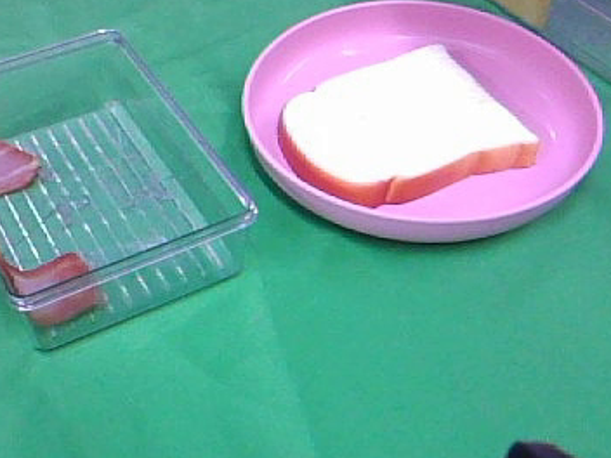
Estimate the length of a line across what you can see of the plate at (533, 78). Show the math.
Actual span ≈ 20.7 cm
Opposite edges: (245, 121), (603, 121)
Span in the image = 603 - 245 = 358 px
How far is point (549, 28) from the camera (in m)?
0.60
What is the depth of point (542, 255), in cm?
47.4
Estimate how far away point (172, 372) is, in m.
0.43
